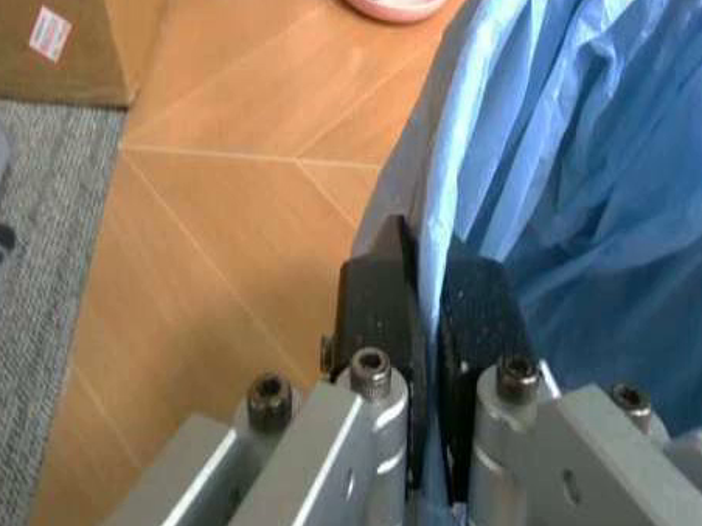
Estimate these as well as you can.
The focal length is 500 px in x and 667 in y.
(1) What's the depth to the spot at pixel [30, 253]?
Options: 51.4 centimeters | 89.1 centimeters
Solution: 51.4 centimeters
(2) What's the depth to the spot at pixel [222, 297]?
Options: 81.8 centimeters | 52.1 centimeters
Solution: 52.1 centimeters
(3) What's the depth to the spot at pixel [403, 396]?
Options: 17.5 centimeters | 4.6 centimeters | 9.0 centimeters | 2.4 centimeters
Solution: 9.0 centimeters
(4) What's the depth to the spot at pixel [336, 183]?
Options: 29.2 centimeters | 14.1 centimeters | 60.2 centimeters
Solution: 60.2 centimeters
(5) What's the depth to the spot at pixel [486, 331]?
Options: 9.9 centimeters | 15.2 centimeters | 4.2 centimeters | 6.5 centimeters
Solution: 9.9 centimeters
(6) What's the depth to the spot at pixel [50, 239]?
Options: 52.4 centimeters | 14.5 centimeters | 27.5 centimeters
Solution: 52.4 centimeters
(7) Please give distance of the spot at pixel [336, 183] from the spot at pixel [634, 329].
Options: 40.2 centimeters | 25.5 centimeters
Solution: 40.2 centimeters
